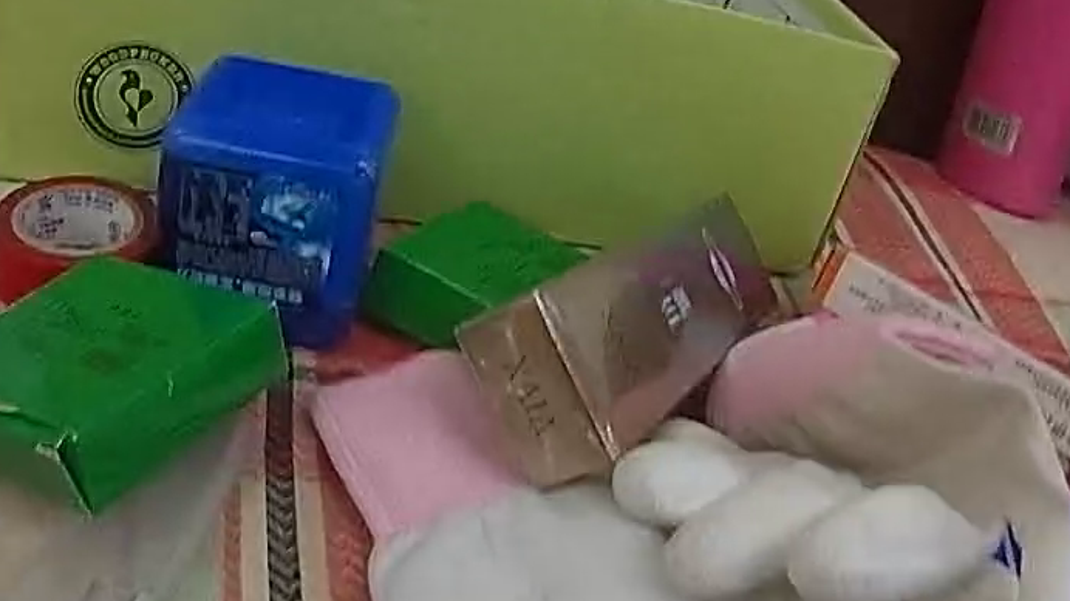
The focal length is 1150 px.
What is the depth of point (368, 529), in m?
0.243
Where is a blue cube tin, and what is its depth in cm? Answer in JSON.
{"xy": [276, 193], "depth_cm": 27.1}
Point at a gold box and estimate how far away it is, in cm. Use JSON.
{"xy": [616, 340], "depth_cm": 25.1}
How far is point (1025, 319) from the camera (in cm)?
41.9
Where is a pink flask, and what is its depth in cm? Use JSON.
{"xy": [1056, 8], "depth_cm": 45.2}
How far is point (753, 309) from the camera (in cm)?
33.2
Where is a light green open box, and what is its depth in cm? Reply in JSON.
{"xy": [492, 70], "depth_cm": 32.6}
